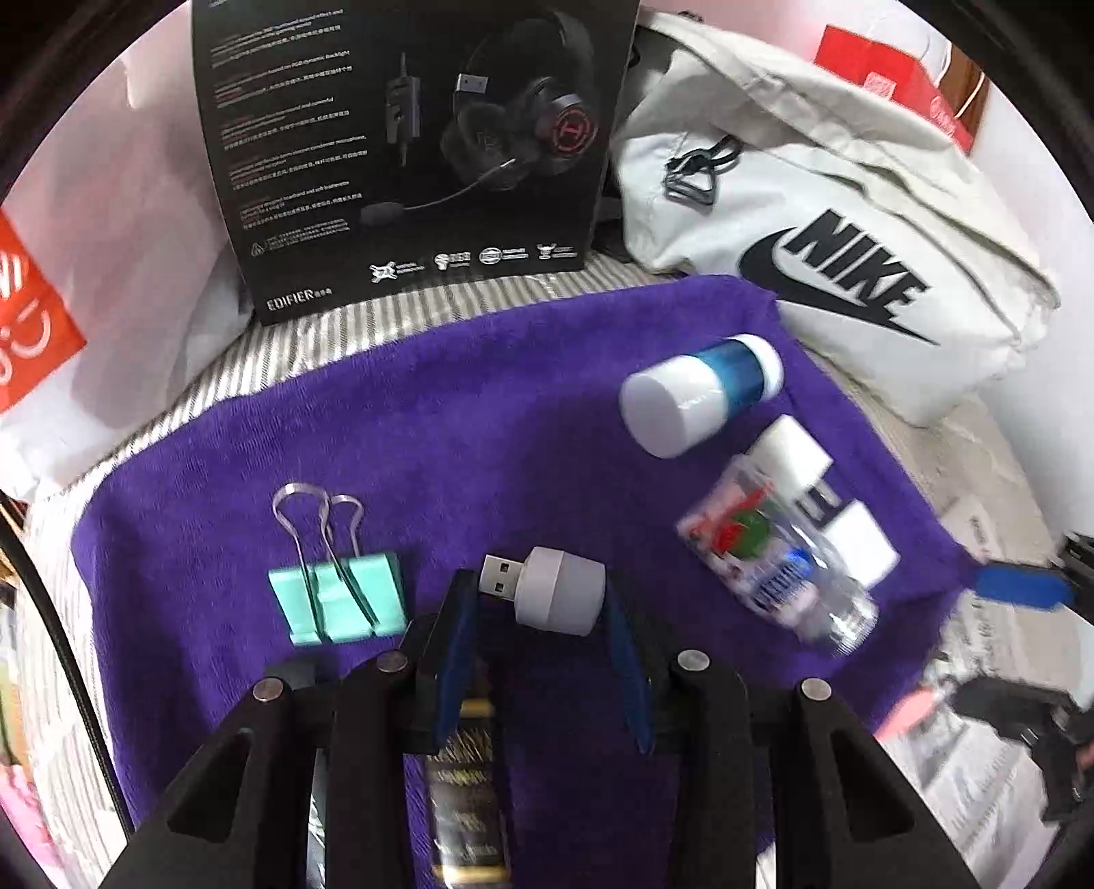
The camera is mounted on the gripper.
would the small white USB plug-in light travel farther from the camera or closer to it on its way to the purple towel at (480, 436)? farther
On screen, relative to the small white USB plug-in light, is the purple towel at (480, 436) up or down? up
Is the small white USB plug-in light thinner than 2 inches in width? yes
